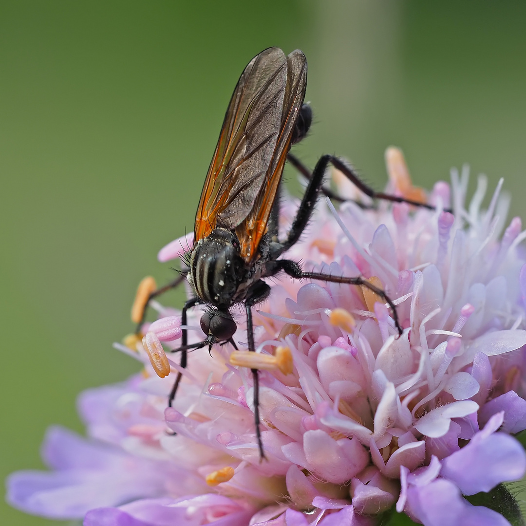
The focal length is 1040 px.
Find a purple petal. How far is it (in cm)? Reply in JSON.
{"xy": [83, 478], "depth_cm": 4.6}
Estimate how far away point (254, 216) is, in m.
0.039
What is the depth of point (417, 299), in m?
0.038
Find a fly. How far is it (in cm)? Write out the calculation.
Position in the image: (254, 205)
Edge pixels: (260, 454), (282, 53)
Size in pixels = √((282 - 260)² + (454 - 53)²) = 402 px
Real size ≈ 1.5 cm
Depth = focal length · real size / size in pixels = 1040 · 1.5 / 402 = 3.9 cm
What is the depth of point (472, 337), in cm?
3.9
